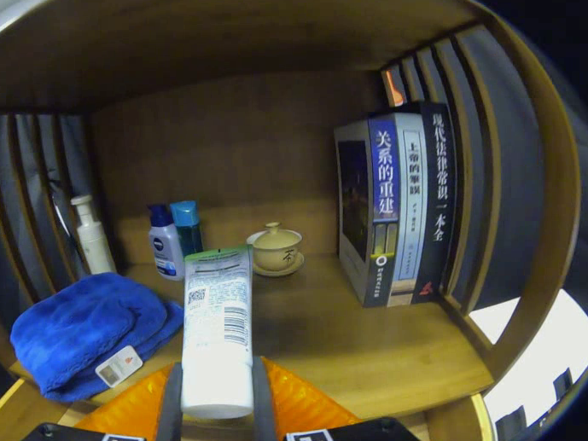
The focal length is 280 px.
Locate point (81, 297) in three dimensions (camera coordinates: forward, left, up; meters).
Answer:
(0.244, 0.243, -0.100)

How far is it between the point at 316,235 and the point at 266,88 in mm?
305

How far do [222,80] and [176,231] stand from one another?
0.31 metres

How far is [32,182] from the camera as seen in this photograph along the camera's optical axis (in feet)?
0.86

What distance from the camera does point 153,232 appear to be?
1.316 ft

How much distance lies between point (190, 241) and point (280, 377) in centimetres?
32.0

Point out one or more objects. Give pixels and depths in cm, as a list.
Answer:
- teacup (276,247): 39.5 cm
- countertop (347,352): 25.1 cm
- towel (87,333): 18.0 cm
- tube (218,331): 12.5 cm

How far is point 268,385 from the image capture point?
100 mm

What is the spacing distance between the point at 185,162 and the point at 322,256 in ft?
1.00

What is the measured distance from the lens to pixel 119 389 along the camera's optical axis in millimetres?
178

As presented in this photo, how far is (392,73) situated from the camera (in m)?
0.38

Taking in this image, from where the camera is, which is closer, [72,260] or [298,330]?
[298,330]

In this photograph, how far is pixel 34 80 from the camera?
0.581 feet

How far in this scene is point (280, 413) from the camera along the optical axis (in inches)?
3.11

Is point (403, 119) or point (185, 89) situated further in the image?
point (185, 89)

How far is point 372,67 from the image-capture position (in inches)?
15.96

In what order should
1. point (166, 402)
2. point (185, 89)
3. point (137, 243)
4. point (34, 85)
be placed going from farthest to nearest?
point (137, 243) → point (185, 89) → point (34, 85) → point (166, 402)

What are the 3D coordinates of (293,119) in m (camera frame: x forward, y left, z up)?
(0.443, -0.008, 0.193)
